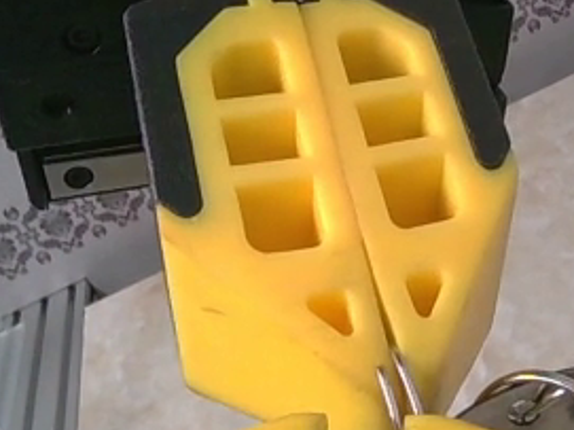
If I'm looking through this camera, how far away is the spot at pixel (318, 422)?
The camera sees the spot at pixel (318, 422) at a depth of 8.9 centimeters.
If I'm looking through this camera, how far away is the spot at pixel (193, 75)?
The camera sees the spot at pixel (193, 75) at a depth of 12.0 centimeters.
If I'm looking through this camera, how far away is the spot at pixel (1, 337)?
The camera sees the spot at pixel (1, 337) at a depth of 83.8 centimeters.
If I'm looking through this camera, how far away is the spot at pixel (509, 337)?
The camera sees the spot at pixel (509, 337) at a depth of 56.3 centimeters.
If I'm looking through this camera, how far away is the spot at pixel (401, 333)?
The camera sees the spot at pixel (401, 333) at a depth of 10.5 centimeters.
